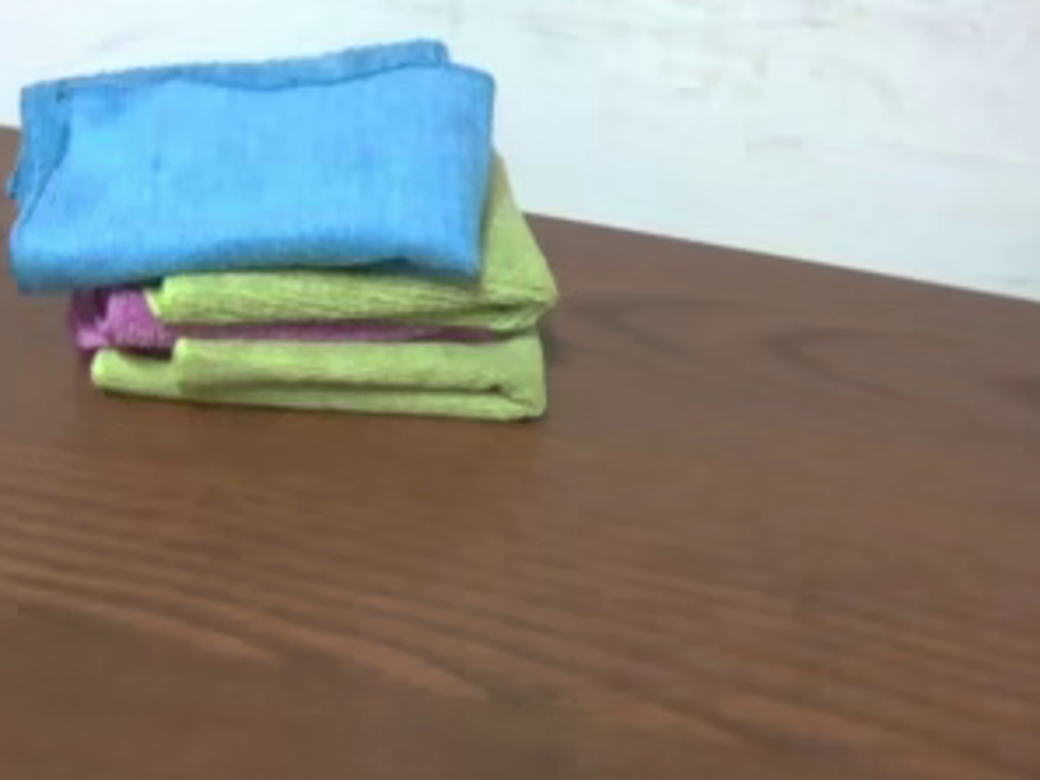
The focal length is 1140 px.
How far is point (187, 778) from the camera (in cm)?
29.0
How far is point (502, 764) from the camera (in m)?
0.31
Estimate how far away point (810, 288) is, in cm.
57.2
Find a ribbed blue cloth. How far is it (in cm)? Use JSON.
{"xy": [285, 162], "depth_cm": 40.4}
